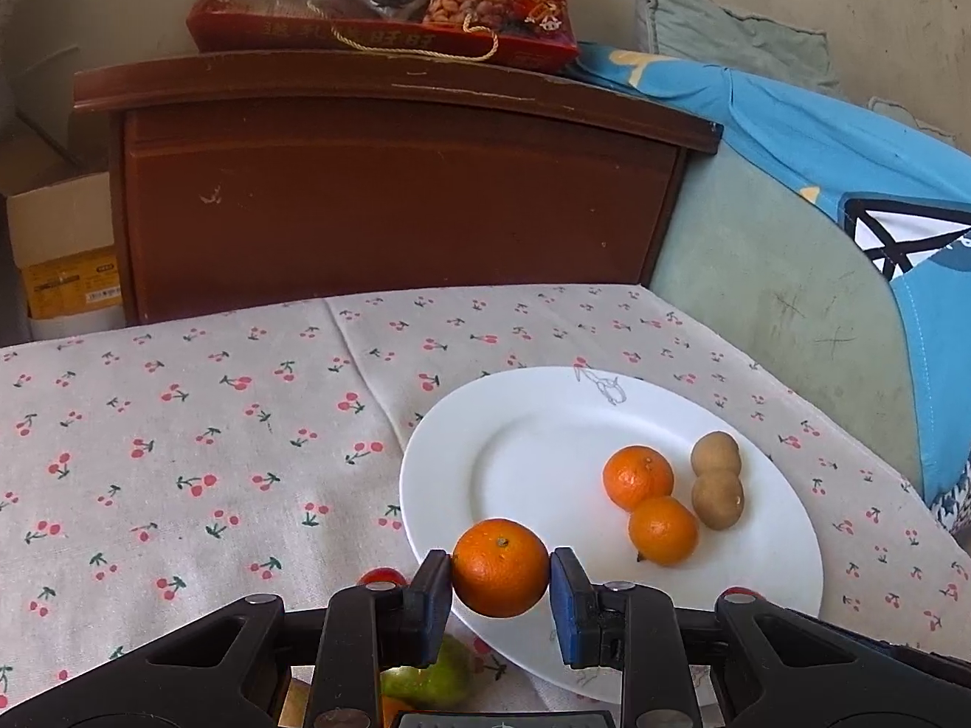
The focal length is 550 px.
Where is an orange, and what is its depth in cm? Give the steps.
Pixel: (497, 560)
Edges: (500, 518), (500, 617)
Size in pixels = 617 - 518 = 99 px
True size ~ 2.7 cm
Distance from the camera = focal length * true size / size in pixels = 550 * 2.7 / 99 = 15.0 cm
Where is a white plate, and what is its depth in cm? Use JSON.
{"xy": [522, 443], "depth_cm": 27.3}
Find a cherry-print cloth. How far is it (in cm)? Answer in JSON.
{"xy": [104, 490], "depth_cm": 19.7}
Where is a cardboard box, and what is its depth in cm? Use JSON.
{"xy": [59, 210], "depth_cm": 33.1}
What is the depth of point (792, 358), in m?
0.38
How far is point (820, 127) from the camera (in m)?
0.31
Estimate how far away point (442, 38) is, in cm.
44.7
